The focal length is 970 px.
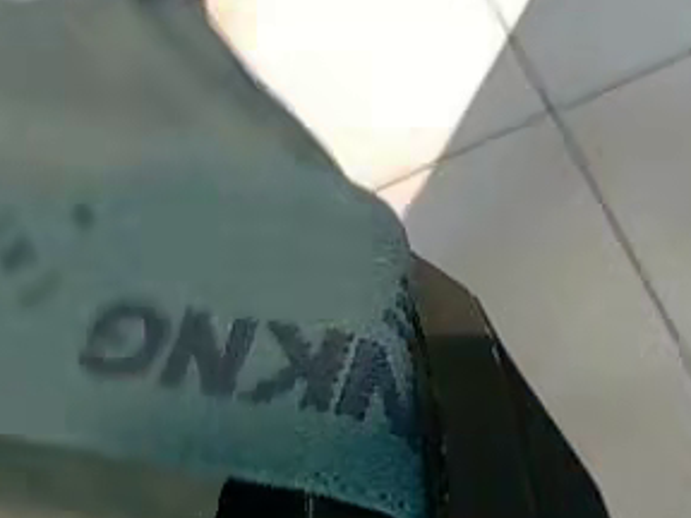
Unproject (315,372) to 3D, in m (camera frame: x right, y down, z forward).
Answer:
(-0.002, 0.009, 0.077)

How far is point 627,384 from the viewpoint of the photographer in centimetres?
87.5

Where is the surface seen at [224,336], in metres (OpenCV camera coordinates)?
(-0.010, 0.006, 0.080)

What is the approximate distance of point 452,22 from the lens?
3.662ft

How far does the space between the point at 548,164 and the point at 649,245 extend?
0.135 m

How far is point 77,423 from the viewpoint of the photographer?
0.257 feet

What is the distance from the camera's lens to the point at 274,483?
72mm

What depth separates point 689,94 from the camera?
3.150 ft

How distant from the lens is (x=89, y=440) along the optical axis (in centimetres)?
7.8

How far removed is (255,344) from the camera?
79 mm

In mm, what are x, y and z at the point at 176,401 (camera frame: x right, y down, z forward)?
(-13, 11, 77)

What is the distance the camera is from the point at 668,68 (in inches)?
38.69

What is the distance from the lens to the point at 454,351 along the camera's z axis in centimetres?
7.7
